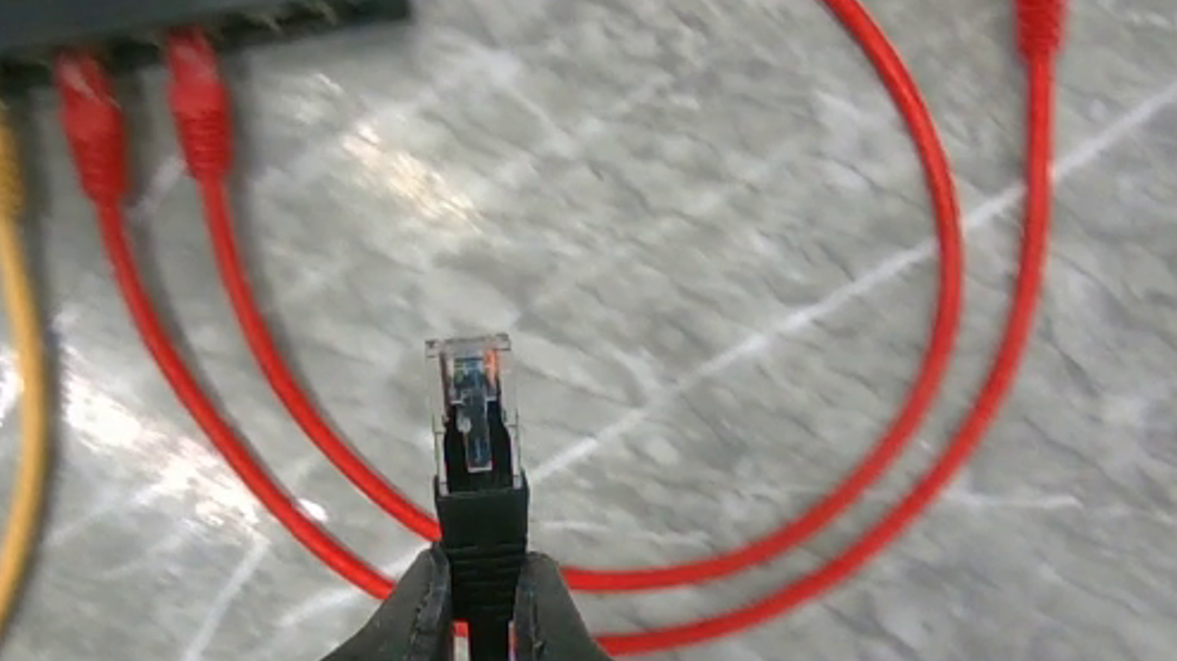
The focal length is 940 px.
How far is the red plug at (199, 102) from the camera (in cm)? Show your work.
Real size ≈ 3.7 cm
Edge pixels: (193, 29), (206, 179)
Size in the image = √((206 − 193)² + (179 − 29)²) = 151 px
Depth = focal length × real size ÷ size in the image = 940 × 3.7 ÷ 151 = 23.0 cm
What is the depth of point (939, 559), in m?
0.264
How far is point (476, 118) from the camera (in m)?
0.254
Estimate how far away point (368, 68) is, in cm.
25.2
